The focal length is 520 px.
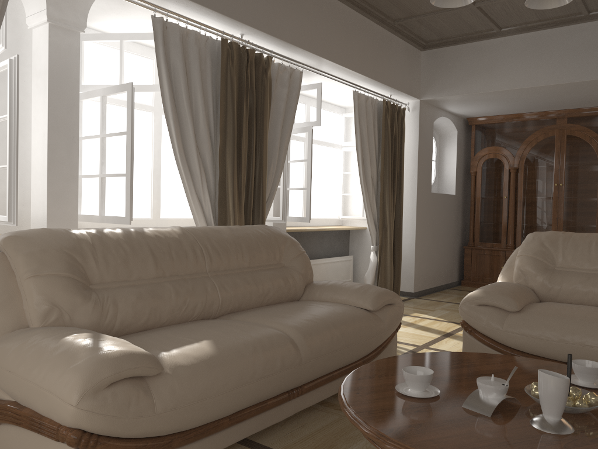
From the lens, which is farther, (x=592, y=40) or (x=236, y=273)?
(x=592, y=40)

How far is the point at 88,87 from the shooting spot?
3715 millimetres

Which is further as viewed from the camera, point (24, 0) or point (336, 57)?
point (336, 57)

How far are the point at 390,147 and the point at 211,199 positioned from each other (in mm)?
2518

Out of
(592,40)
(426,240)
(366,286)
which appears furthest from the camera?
(426,240)

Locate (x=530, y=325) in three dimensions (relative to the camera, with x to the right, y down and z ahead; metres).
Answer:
(1.30, 0.57, 2.90)

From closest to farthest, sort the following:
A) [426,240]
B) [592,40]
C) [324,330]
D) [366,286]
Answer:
[324,330]
[366,286]
[592,40]
[426,240]

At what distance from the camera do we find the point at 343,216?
6.55 metres

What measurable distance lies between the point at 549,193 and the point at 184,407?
5985 millimetres

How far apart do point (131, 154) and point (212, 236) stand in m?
0.94

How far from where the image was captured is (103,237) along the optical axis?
232cm

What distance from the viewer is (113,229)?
96.6 inches

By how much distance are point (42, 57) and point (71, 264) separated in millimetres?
1694

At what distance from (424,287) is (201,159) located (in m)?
3.68

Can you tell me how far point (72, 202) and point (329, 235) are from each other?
348 centimetres

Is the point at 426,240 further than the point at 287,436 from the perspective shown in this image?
Yes

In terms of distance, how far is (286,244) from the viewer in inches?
127

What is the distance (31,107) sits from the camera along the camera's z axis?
3232mm

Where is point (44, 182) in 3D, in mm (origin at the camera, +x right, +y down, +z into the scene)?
(-1543, -253, 3142)

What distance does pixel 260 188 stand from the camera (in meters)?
3.98

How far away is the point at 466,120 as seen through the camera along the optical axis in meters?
7.23

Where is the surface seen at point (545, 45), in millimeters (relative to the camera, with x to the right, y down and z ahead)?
(2461, -1784, 5178)

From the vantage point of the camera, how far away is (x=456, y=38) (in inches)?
220
